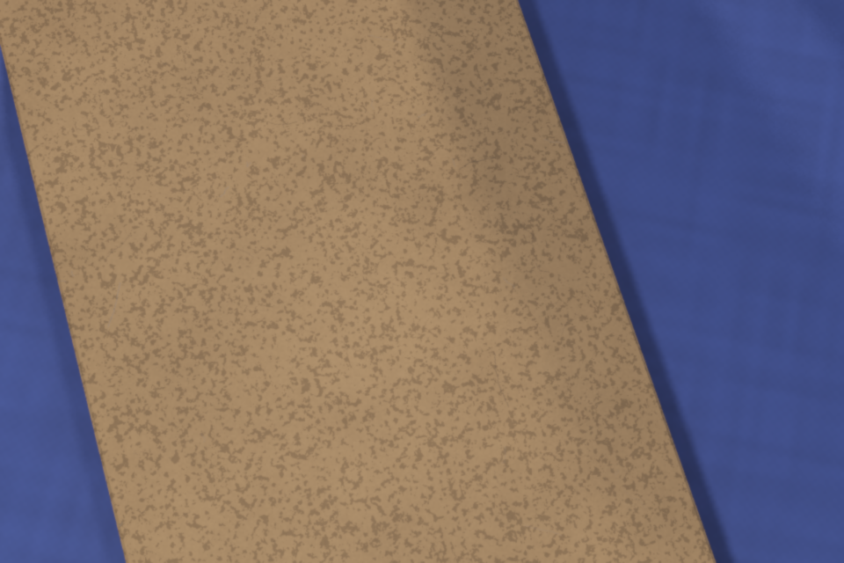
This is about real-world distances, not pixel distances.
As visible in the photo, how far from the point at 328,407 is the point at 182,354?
1.45 inches

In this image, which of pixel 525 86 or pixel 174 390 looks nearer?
pixel 174 390

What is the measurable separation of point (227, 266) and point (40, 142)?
0.056 metres

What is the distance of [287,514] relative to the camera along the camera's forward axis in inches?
12.64

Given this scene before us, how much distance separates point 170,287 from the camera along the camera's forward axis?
1.098ft

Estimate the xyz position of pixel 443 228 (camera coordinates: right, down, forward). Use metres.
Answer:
(0.005, -0.013, 0.342)

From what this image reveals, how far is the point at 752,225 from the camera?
1.213 ft

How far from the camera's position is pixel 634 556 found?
0.322m

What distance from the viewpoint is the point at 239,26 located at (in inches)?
13.95

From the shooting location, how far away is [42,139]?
13.53 inches

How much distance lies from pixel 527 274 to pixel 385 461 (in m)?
0.057

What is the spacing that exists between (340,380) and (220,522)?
43 millimetres

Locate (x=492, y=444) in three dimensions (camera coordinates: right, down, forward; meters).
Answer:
(0.017, 0.038, 0.328)

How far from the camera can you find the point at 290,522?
32.1cm

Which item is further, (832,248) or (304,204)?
(832,248)

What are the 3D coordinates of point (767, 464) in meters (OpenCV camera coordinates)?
(0.087, 0.046, 0.352)

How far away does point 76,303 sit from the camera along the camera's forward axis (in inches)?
13.10

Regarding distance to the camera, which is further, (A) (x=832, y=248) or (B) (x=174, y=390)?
(A) (x=832, y=248)

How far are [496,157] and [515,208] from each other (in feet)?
0.046

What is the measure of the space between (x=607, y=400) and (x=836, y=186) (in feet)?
0.312

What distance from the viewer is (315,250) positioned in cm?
33.9
